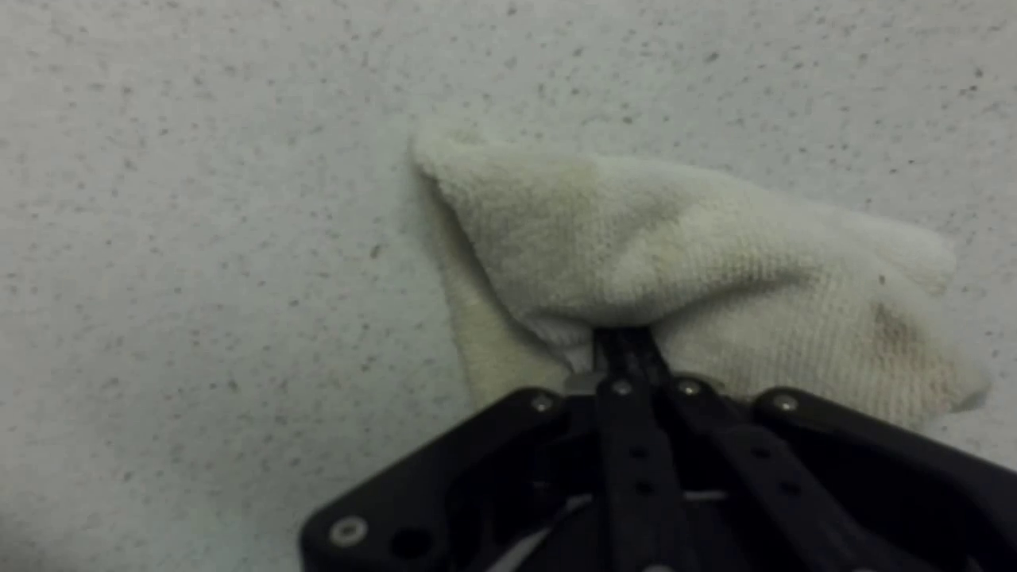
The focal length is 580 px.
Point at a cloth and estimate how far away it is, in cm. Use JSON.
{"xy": [699, 231], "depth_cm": 14.3}
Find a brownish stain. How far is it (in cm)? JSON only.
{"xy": [894, 330], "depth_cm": 14.8}
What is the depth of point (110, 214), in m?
0.165
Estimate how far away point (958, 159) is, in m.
0.166
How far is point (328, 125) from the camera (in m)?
0.161
